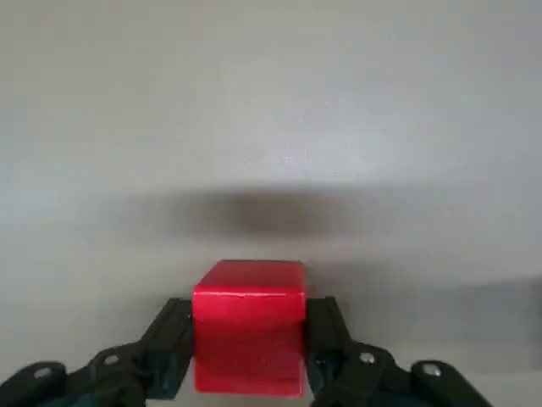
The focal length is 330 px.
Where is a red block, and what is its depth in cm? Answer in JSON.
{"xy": [247, 301], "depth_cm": 12.5}
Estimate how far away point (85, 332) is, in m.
0.202
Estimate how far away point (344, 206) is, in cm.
18.7
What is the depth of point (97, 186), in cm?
19.6
